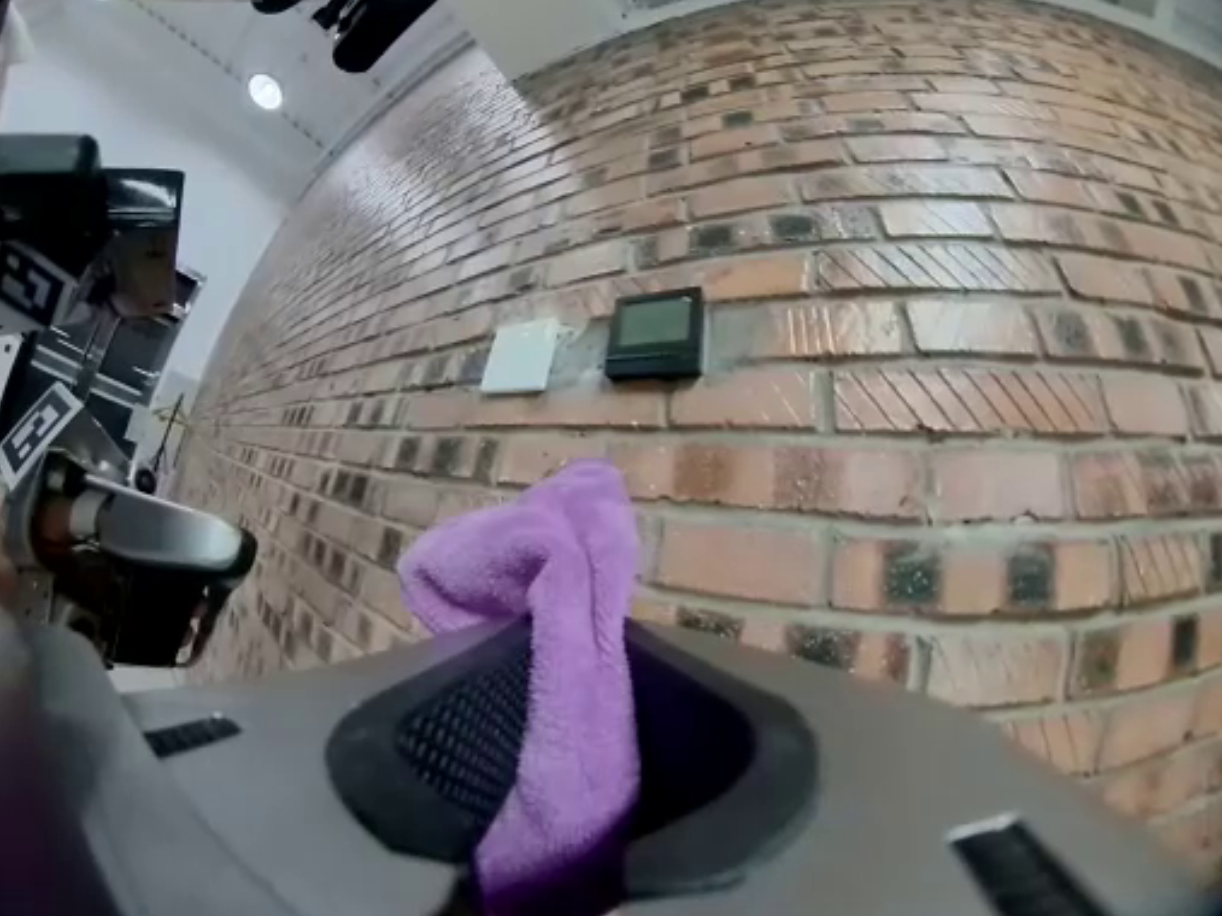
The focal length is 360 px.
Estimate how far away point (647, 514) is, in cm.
27.7
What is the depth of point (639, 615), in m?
0.253
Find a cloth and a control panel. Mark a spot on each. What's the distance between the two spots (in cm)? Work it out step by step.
Cloth: at (562, 656), depth ≈ 9.3 cm
Control panel: at (659, 333), depth ≈ 31.2 cm
Offset in the image plane ≈ 17.1 cm
Depth offset = 31.2 − 9.3 = 21.9 cm
Total distance = √(offset in the image plane² + depth offset²) = √(17.1² + 21.9²) = 27.8 cm
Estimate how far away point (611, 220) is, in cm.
41.4
